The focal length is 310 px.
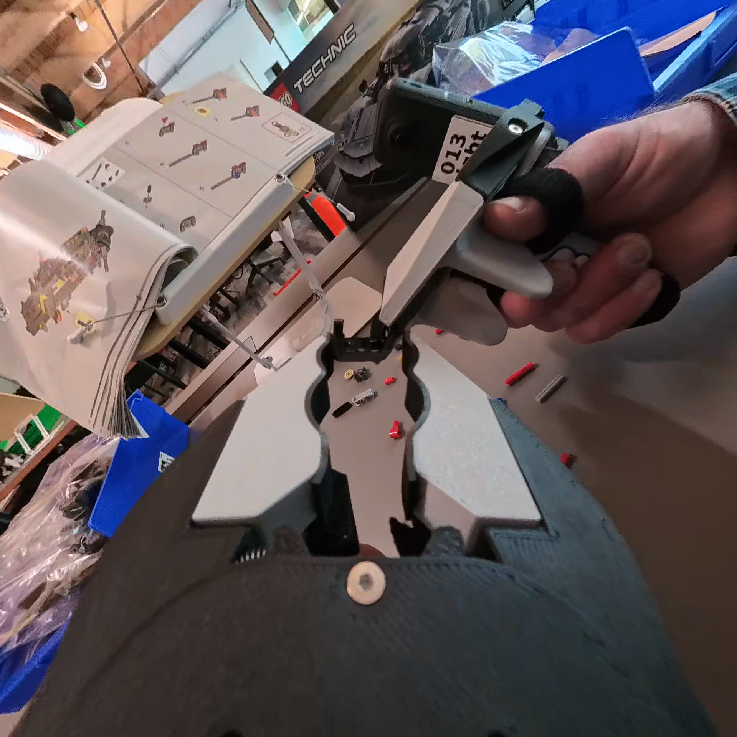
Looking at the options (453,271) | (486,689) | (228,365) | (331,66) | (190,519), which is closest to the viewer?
(486,689)

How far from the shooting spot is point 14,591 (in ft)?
1.05

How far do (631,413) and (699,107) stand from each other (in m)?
0.14

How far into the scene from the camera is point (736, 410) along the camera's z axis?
0.495ft

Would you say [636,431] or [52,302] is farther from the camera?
[52,302]

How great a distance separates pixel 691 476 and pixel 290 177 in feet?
1.45

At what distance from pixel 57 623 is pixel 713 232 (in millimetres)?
610

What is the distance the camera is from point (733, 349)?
0.17m

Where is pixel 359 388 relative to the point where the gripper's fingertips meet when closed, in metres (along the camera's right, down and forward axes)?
(-0.010, 0.037, 0.182)

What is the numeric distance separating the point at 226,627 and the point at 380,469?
21.8cm

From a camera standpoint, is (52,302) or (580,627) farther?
(52,302)

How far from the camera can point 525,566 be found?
0.06 m

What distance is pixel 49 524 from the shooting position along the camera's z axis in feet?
1.09

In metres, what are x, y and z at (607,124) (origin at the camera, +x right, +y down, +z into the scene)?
(0.225, -0.230, 0.292)

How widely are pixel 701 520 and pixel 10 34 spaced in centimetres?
630.7

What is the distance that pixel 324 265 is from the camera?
2.111 ft

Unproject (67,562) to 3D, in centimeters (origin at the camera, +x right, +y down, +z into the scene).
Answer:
(-31.5, 20.3, 32.4)

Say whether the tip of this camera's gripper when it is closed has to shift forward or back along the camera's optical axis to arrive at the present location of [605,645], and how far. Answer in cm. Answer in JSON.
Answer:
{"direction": "back", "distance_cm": 10.9}

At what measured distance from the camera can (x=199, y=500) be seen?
65 mm

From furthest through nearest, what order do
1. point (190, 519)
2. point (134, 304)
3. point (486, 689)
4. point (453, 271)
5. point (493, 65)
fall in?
point (493, 65) → point (134, 304) → point (453, 271) → point (190, 519) → point (486, 689)

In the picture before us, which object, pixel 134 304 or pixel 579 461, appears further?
pixel 134 304

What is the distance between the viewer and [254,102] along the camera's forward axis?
1.338 feet

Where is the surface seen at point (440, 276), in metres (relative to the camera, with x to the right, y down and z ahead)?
(0.037, -0.047, 0.159)

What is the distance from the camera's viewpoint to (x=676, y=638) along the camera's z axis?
12.2cm

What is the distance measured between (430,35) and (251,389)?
0.62 meters

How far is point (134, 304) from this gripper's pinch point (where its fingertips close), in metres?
0.27

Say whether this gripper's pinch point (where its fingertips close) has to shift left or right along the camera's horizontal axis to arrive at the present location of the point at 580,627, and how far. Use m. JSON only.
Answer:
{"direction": "right", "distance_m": 0.030}
